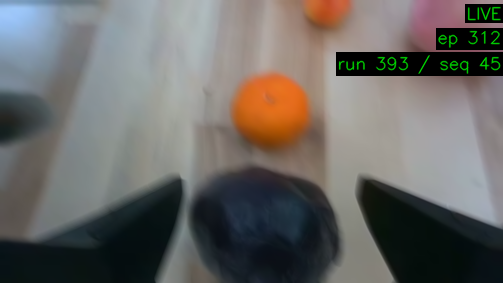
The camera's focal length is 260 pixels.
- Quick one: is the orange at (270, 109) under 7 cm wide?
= Yes
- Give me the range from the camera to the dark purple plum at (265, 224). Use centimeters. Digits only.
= 9.1
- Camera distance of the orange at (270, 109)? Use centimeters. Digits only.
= 13.5
